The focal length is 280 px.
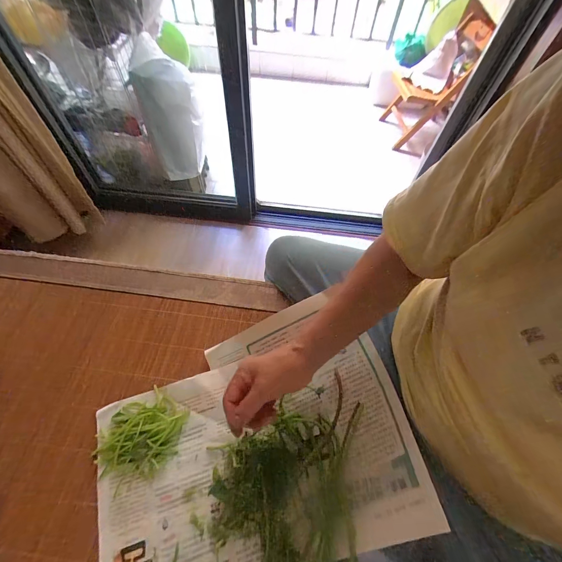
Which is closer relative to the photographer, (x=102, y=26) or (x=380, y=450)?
(x=380, y=450)

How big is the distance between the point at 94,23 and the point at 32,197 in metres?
0.592

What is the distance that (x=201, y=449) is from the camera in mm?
439

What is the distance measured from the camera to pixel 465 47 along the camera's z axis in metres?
1.773

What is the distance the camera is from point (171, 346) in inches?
20.60

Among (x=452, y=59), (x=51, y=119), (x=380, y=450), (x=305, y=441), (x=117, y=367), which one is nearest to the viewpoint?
(x=380, y=450)

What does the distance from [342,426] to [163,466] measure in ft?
0.893

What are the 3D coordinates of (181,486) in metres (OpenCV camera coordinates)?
(-0.144, 0.299, 0.412)

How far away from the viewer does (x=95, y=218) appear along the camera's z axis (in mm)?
1115

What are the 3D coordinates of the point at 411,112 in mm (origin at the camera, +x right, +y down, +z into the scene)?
(913, -1176, 1982)

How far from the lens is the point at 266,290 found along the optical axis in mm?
585

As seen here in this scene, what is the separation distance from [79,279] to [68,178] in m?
0.655

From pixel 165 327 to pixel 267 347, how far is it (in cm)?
21.2

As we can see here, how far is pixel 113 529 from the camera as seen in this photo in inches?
15.21

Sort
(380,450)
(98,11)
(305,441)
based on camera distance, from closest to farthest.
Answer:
(380,450) < (305,441) < (98,11)

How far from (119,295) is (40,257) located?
8.02 inches

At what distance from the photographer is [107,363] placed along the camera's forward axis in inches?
20.05

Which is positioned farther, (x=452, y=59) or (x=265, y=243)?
(x=452, y=59)

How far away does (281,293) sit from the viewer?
1.915 feet

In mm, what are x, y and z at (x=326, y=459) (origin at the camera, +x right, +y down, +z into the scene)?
(66, 256, 407)

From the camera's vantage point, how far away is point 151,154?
1.302 meters

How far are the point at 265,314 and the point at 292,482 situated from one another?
0.274 meters

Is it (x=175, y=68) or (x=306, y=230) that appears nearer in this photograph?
(x=175, y=68)
